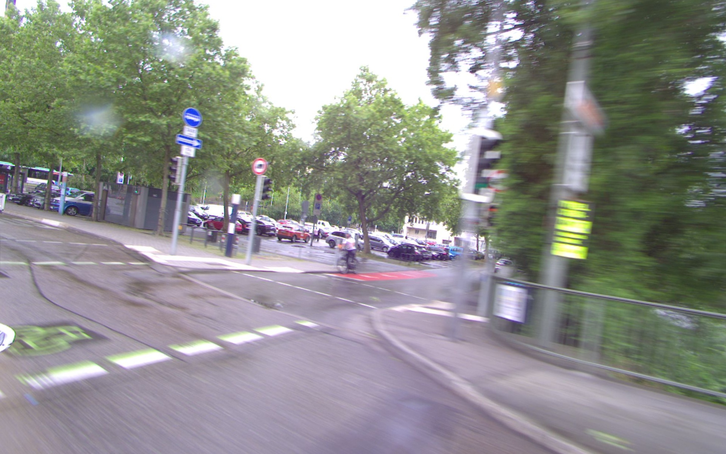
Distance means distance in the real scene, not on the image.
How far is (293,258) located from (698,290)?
1802 centimetres

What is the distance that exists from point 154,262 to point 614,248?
11.8 metres

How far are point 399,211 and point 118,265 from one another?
27.7 m

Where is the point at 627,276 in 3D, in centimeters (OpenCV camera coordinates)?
(443, 64, 630)

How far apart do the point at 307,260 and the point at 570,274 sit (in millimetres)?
15848

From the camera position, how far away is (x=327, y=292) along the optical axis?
10533mm

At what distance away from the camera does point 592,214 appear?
7.14 m

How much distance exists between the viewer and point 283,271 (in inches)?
565

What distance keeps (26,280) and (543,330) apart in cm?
868

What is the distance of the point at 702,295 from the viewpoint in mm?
6360

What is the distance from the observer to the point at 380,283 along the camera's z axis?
15216 millimetres

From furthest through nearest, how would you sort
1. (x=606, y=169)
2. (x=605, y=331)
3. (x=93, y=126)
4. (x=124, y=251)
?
(x=93, y=126) > (x=124, y=251) > (x=606, y=169) > (x=605, y=331)

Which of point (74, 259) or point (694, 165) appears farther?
point (74, 259)

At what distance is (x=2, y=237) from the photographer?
1130 centimetres

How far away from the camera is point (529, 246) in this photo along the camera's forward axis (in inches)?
304

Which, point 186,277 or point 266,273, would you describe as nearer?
point 186,277

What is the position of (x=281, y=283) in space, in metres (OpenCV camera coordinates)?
(-2.38, 1.29, 10.72)

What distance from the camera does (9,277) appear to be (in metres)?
6.54

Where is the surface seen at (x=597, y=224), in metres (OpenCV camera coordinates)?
(4.43, -0.22, 7.10)

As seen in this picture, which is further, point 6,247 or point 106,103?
point 106,103

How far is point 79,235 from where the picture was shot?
15.2 metres

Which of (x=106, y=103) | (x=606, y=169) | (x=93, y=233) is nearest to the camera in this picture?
(x=606, y=169)

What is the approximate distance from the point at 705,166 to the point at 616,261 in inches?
78.9
